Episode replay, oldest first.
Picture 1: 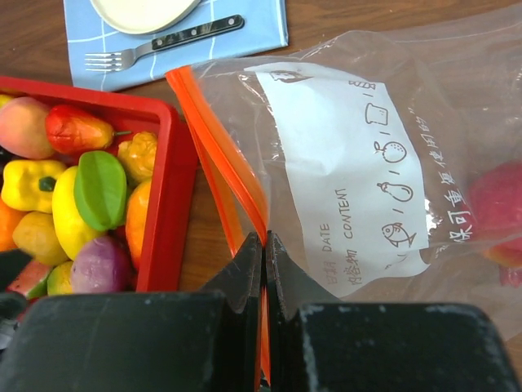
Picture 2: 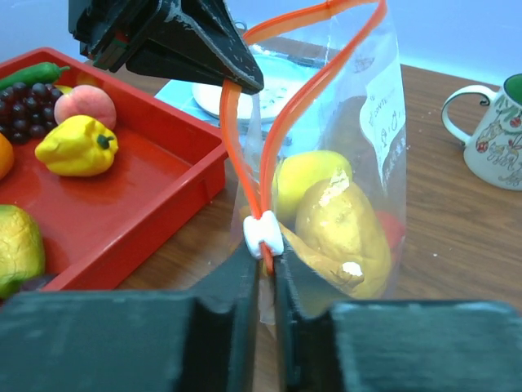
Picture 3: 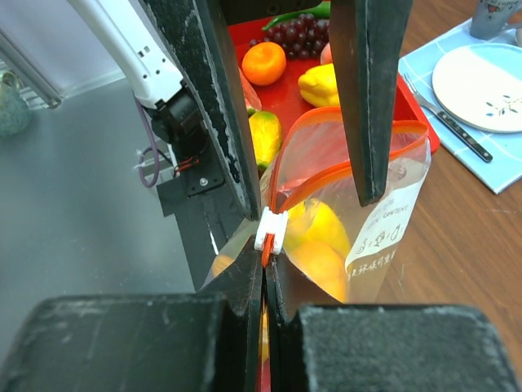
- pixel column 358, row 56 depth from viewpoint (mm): 81
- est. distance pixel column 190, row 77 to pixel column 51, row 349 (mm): 70
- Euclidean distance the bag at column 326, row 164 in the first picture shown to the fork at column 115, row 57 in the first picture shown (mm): 343
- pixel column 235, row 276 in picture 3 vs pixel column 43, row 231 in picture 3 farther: pixel column 43, row 231 in picture 3
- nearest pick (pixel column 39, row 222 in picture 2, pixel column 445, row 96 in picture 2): pixel column 39, row 222 in picture 2
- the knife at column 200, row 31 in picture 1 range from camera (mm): 347
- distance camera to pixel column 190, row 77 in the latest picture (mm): 83
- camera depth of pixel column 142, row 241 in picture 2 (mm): 332
